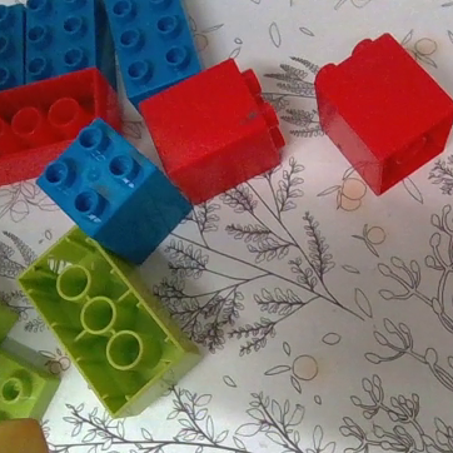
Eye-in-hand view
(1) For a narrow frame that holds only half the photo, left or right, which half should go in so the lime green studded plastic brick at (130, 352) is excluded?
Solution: Right
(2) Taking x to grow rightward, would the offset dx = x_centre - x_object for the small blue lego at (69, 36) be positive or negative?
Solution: Positive
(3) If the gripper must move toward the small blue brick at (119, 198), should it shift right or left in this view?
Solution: Left
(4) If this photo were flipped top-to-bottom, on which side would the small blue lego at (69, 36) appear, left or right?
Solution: Left
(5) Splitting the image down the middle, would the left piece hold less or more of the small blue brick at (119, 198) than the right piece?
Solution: More
